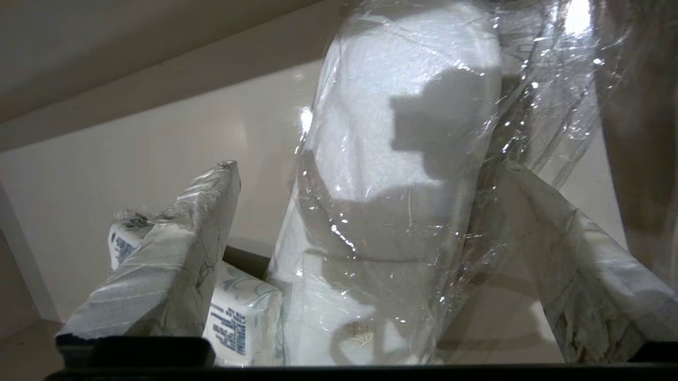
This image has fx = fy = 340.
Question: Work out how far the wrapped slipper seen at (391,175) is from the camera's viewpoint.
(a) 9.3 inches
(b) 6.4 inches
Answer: b

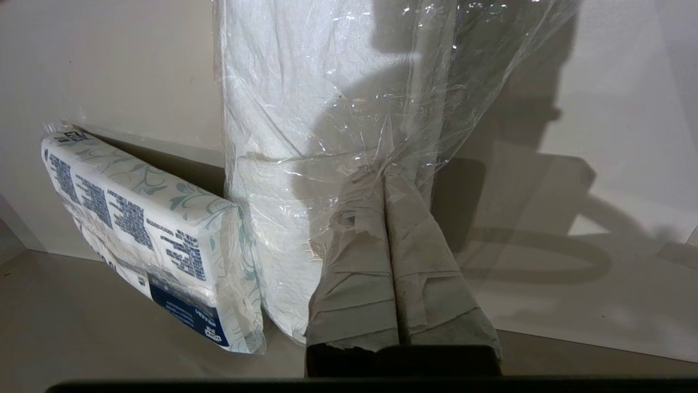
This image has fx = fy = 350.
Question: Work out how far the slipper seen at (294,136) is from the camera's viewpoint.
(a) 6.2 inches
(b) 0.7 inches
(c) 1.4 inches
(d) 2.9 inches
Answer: a

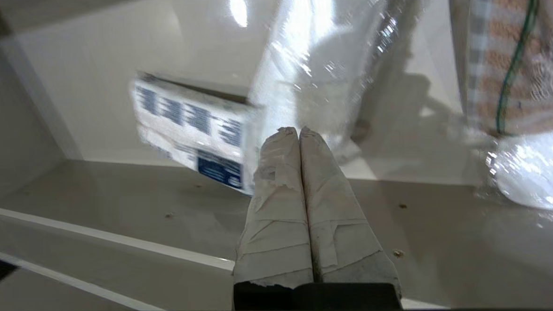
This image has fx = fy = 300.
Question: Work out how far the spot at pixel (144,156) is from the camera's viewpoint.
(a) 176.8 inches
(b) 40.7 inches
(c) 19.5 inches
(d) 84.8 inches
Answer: c

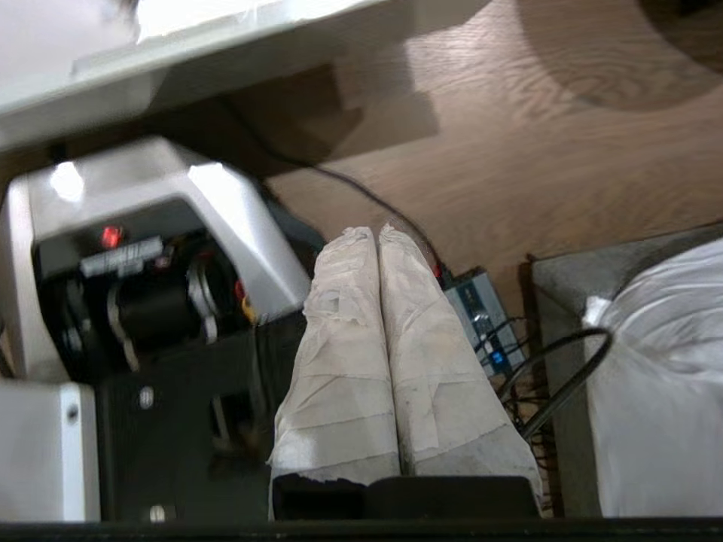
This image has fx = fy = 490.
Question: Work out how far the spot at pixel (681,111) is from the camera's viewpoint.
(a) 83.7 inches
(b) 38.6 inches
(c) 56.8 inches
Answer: b

